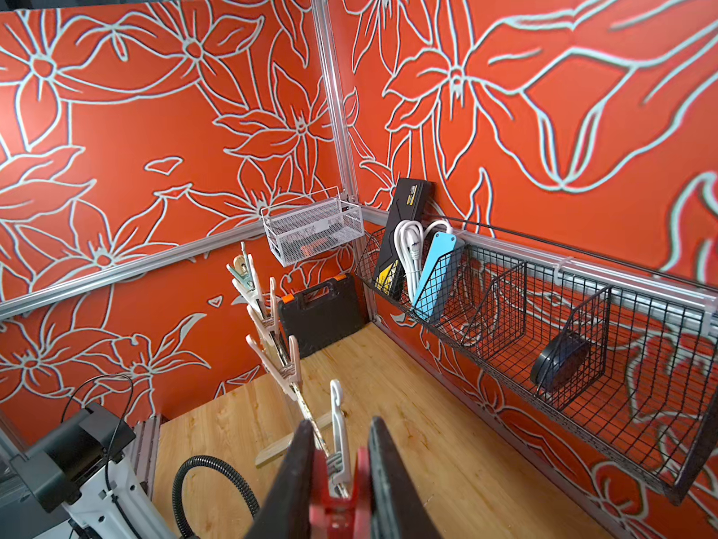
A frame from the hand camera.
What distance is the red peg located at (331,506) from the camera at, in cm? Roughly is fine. 8 cm
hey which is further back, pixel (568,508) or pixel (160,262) pixel (160,262)
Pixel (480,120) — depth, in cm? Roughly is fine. 50 cm
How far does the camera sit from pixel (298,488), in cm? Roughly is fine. 7 cm
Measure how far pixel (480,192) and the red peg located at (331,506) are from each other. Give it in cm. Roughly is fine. 55 cm
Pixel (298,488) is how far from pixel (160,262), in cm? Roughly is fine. 86 cm
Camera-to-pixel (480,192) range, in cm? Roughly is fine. 54 cm
